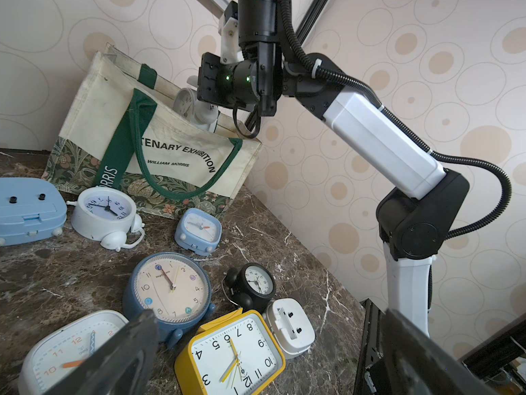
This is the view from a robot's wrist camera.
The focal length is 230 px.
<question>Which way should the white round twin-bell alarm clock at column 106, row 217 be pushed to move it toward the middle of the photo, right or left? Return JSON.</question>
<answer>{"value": "right"}</answer>
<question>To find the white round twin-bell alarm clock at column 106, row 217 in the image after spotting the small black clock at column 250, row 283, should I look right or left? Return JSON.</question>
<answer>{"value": "left"}</answer>
